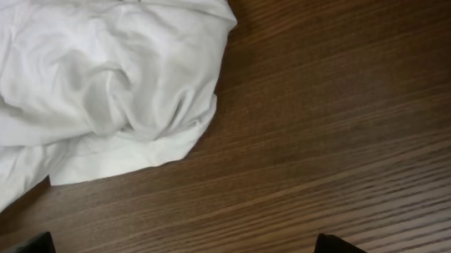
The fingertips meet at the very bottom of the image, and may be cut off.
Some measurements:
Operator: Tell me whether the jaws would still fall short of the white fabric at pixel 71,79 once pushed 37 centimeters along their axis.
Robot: No.
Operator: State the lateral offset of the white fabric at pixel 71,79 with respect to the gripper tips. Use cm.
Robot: For the white fabric at pixel 71,79: 9.8 centimeters left.
